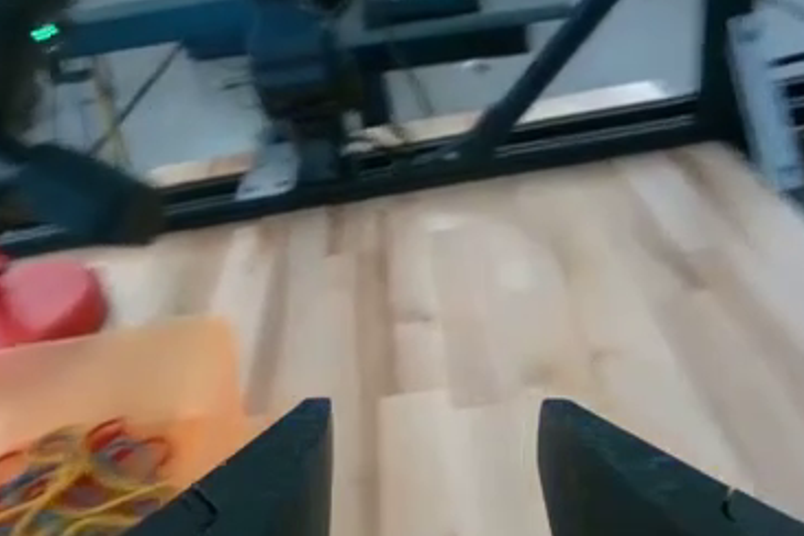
The approach-axis offset between the TCP and the orange bin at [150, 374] is 29.7 centimetres.
Relative to the jaws, the side-to-side position of the orange bin is 14.7 centimetres to the left.
